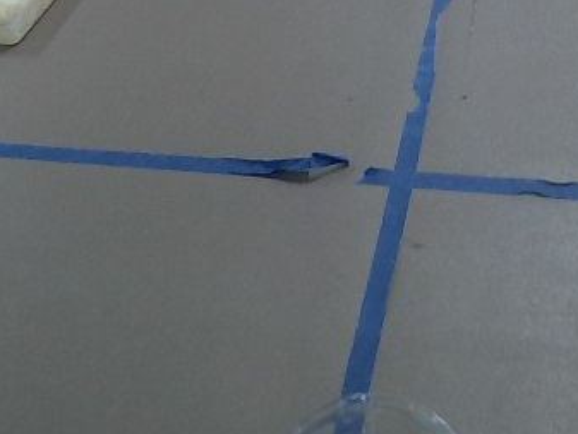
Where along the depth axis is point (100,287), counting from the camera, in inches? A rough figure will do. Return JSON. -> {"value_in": 13}
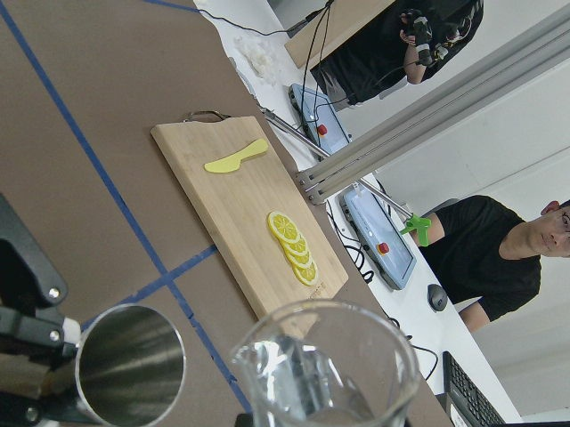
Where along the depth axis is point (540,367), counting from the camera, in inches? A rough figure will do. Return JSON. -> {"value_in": 87}
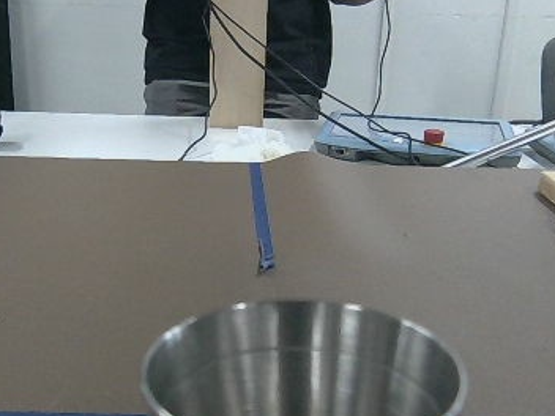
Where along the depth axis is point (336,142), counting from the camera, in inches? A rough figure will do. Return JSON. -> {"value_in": 43}
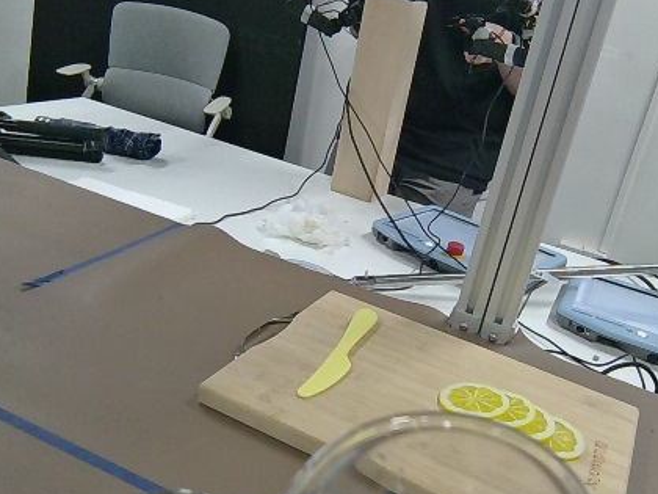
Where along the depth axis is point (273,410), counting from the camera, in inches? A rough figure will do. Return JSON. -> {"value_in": 22}
